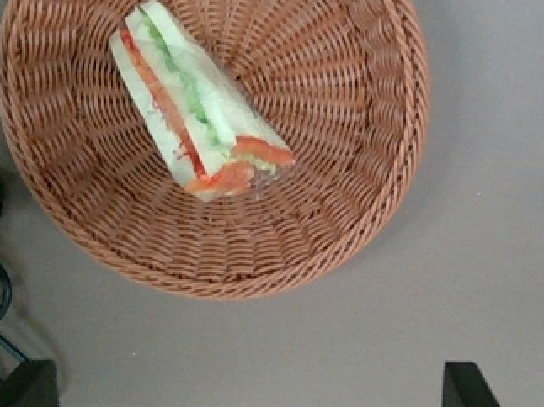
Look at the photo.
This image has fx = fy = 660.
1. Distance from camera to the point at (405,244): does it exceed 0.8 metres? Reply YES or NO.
NO
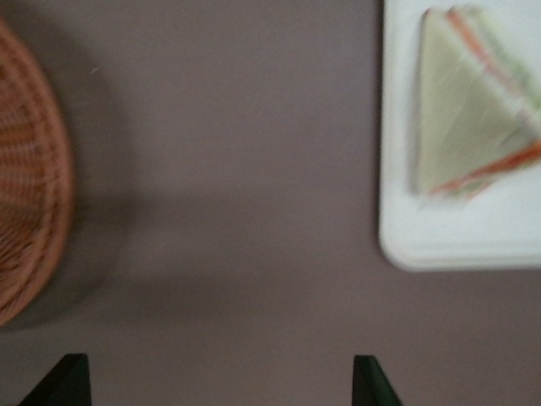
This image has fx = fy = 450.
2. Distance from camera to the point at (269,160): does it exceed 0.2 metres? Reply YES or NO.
YES
